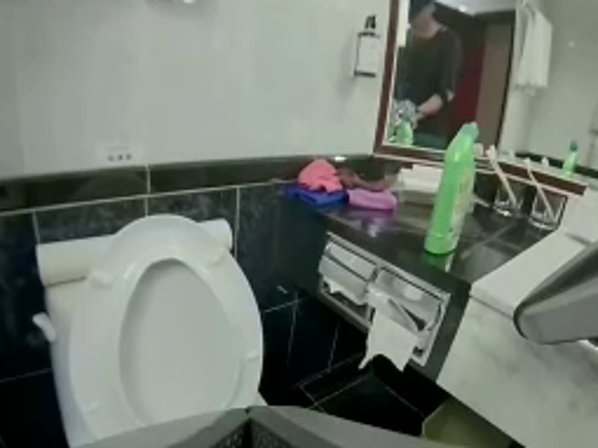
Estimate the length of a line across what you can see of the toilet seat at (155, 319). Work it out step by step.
Physical size: about 33.1 cm
Opposite edges: (66, 340), (253, 298)
Size in the image = sqrt((253 - 66)^2 + (340 - 298)^2) = 192 px
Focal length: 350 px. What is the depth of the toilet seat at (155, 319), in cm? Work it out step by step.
Depth = focal length * physical size / size in the image = 350 * 33.1 / 192 = 60.3 cm
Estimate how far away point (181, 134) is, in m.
0.743
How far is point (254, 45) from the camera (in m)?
0.750
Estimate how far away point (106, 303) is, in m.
0.522
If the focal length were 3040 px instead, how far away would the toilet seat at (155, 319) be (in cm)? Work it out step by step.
Depth = focal length * physical size / size in the image = 3040 * 33.1 / 192 = 524.1 cm
